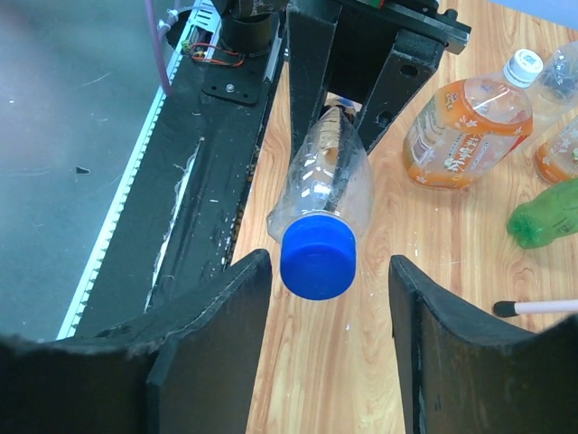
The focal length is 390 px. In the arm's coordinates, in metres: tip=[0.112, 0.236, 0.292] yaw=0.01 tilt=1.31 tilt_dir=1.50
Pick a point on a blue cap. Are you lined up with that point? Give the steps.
Blue cap: at (320, 240)
Spot straight below the gripper: (328, 261)
Offset right in the image: about -0.005 m
Offset up in the image: about 0.006 m
Image right, in the arm's axes = (cos(yaw), sin(yaw)) = (cos(0.01), sin(0.01)) = (1.000, 0.010)
Image up, in the arm's axes = (-sin(yaw), cos(yaw)) = (-0.010, 1.000)
Move = offset right * image right + offset up * image up = -0.005 * (1.000, 0.010) + 0.006 * (-0.010, 1.000) = (-0.005, 0.006) m
Goal = tip + move = (0.112, 0.236) + (-0.005, 0.006) = (0.107, 0.242) m
Distance to move = sqrt((-0.005)^2 + 0.006^2) = 0.008 m
Lined up (within 0.02 m)? 0.008 < 0.02, so yes
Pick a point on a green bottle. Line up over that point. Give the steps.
Green bottle: at (566, 210)
Spot straight below the gripper: (328, 261)
Offset right in the image: about 0.308 m
Offset up in the image: about 0.133 m
Image right, in the arm's axes = (cos(yaw), sin(yaw)) = (cos(0.01), sin(0.01)) = (1.000, 0.010)
Image up, in the arm's axes = (-sin(yaw), cos(yaw)) = (-0.010, 1.000)
Move = offset right * image right + offset up * image up = 0.308 * (1.000, 0.010) + 0.133 * (-0.010, 1.000) = (0.307, 0.136) m
Goal = tip + move = (0.112, 0.236) + (0.307, 0.136) = (0.419, 0.372) m
Distance to move = sqrt(0.307^2 + 0.136^2) = 0.336 m
Already lined up (within 0.02 m)? 0.336 >= 0.02, so no
